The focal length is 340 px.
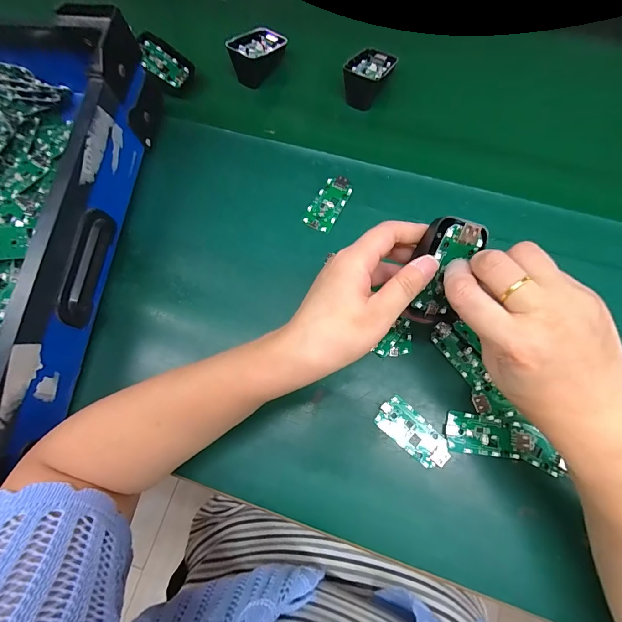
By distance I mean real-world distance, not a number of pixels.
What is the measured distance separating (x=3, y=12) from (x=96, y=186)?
1.081 m

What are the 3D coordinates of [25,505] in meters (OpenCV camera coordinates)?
(-0.161, 0.109, 0.193)

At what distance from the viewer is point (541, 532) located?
26.0cm

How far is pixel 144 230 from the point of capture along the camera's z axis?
36.3 cm

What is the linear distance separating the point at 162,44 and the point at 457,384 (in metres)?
0.499

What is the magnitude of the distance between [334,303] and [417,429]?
0.158 meters

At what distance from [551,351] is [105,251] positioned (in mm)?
359

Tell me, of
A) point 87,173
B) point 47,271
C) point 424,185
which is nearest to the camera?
point 47,271

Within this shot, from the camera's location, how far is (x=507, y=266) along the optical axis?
18.5cm

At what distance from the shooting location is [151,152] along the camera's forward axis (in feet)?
1.251

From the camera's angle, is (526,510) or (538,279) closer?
(538,279)

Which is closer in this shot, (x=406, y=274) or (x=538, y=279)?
(x=538, y=279)

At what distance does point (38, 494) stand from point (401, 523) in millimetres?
250

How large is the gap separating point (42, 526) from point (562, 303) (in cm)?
29.7

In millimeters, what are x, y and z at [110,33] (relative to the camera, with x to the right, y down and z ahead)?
(-176, -243, 301)

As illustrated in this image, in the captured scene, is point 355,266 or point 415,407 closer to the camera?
point 355,266

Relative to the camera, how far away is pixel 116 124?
325 millimetres

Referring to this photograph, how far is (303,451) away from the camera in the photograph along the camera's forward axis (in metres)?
0.295

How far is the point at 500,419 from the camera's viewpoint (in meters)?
0.283

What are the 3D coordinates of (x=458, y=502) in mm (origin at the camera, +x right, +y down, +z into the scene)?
(117, 152, 273)

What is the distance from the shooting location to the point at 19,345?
24.9 centimetres

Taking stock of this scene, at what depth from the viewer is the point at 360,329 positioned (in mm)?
195

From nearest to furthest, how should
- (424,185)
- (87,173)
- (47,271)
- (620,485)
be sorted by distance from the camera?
(620,485) → (47,271) → (87,173) → (424,185)
